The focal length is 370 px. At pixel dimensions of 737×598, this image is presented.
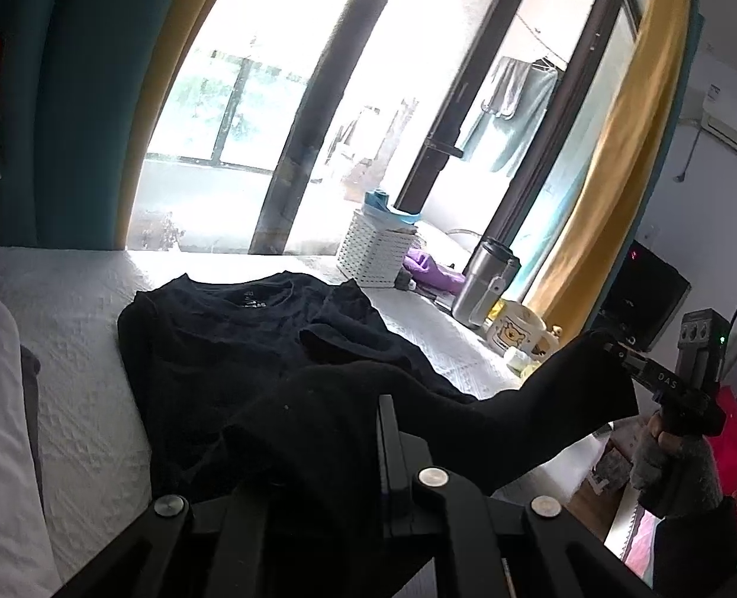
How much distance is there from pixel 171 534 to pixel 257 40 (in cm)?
59.9

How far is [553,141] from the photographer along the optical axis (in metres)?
1.065

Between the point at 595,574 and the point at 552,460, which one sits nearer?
the point at 595,574

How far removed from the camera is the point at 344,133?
645mm

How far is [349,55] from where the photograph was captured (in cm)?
53.5

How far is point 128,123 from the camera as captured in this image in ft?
1.038

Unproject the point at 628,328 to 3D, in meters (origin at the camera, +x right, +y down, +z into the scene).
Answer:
(1.341, 0.134, 1.509)

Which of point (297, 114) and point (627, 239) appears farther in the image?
point (627, 239)

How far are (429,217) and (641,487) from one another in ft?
7.666

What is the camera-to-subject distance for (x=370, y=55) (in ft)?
1.838

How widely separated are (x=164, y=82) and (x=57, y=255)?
10.60 inches

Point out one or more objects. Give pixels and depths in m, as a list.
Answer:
- black T-shirt [254,349]: 0.379 m
- white tabletop [77,301]: 0.314 m

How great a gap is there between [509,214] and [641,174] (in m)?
0.517

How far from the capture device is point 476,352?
61.5 centimetres

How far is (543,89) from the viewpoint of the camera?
5.213 ft

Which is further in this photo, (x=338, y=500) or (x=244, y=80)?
(x=244, y=80)

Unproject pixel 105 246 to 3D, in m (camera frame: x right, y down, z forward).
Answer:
(-0.376, -0.080, 0.415)

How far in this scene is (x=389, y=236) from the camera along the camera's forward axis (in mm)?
614
